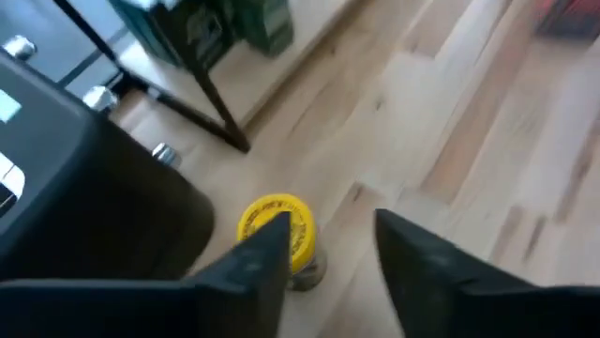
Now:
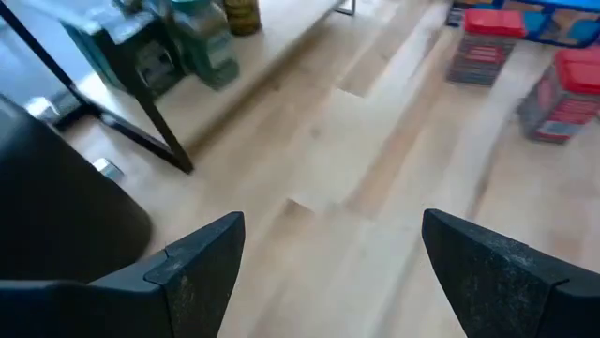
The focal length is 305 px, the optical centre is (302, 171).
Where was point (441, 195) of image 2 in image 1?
[529, 179]
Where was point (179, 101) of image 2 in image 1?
[232, 74]
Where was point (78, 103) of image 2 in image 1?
[120, 75]
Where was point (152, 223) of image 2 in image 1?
[214, 210]
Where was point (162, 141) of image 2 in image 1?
[216, 119]
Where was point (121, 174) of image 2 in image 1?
[175, 155]
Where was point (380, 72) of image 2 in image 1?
[451, 29]
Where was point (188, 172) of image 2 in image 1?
[245, 150]
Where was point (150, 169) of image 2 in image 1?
[203, 147]
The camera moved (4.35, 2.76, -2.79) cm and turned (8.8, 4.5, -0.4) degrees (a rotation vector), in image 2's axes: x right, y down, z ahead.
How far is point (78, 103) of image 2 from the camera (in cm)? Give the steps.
In image 1: (120, 75)
Lens distortion: small
Without the rotation = (120, 75) rotated by (-8.8, -4.5, 0.4) degrees = (94, 120)
Parallax in y = 120 - 103 = 17 px
Pixels from centre = 120 - 171 = -51 px
Depth = (focal length * move down - pixels from centre * move ahead) / parallax = (305 * 2.76 - (-51) * (-2.79)) / 17 = (841.8 - 142.29) / 17 = 699.51 / 17 = 41.1 cm
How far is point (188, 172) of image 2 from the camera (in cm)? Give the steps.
In image 1: (245, 150)
Lens distortion: small
Without the rotation = (245, 150) rotated by (-8.8, -4.5, 0.4) degrees = (220, 197)
Parallax in x = 220 - 188 = 32 px
Pixels from centre = 220 - 302 = -82 px
Depth = (focal length * move right - pixels from centre * move ahead) / parallax = (305 * 4.35 - (-82) * (-2.79)) / 32 = (1326.75 - 228.78) / 32 = 1097.97 / 32 = 34.3 cm
